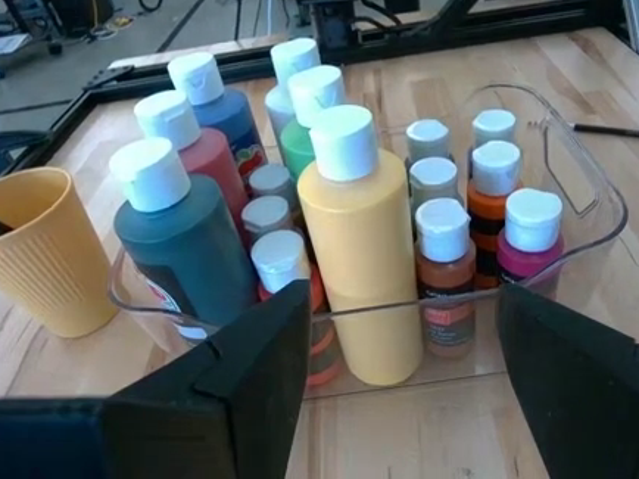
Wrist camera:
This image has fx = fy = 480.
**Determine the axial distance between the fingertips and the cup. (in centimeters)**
17.6

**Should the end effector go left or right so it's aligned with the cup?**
left

